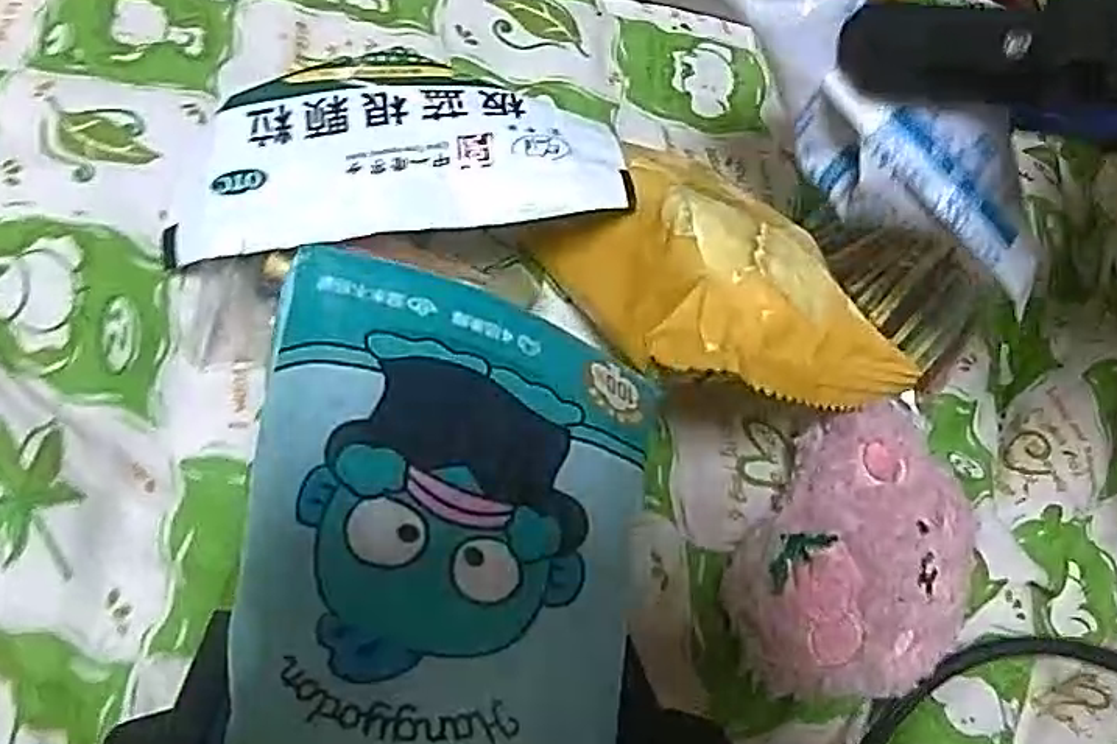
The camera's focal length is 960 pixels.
If the aim is to nudge the yellow packet near (x=750, y=288) so it ends up nearer the white-green sachet near (x=407, y=164), should the gripper contact the yellow packet near (x=750, y=288) on its right or left side from the camera's perspective? -> Right
If a marble started at the pink plush and rolled straight toward the left edge of the photo, would it cross the photo's centre line? -> Yes
If this photo were flipped vertically, which side of the pink plush would the blue cartoon pack appear on, right or left? -> Left
If a photographer sorted just the blue cartoon pack and the white-green sachet near (x=407, y=164) into near and far layers, would the white-green sachet near (x=407, y=164) go in the background or the foreground? -> The background
In a depth map coloured red for near and blue for far, would the blue cartoon pack be redder than the white-green sachet near (x=407, y=164)? -> Yes
If I tell a helper to swap the yellow packet near (x=750, y=288) with the blue cartoon pack, in which direction would they carry the yellow packet near (x=750, y=288) across the image, right or left? -> Left
